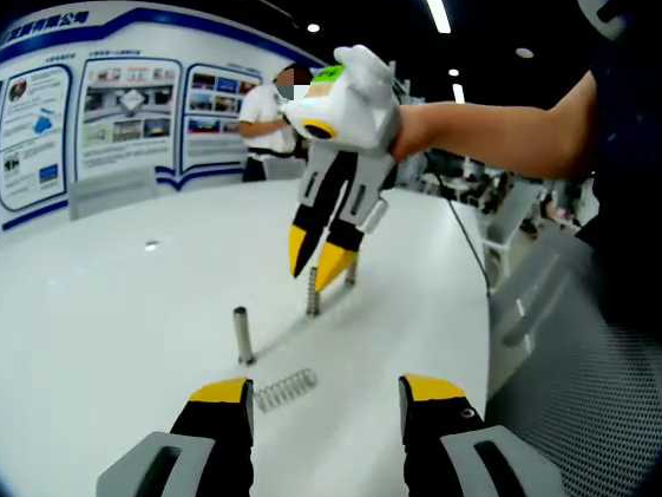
* **closer to viewer point column 335, row 396 vs point column 233, row 121:** Point column 335, row 396.
* **extra camera distance point column 215, row 138 compared to point column 508, row 286:** 69.6 in.
* **farther object (point column 228, row 122 | point column 329, row 325):** Point column 228, row 122.
* **depth to point column 220, row 273:** 13.7 in.
* **true distance point column 329, row 325 to point column 233, row 121:** 101.3 in.
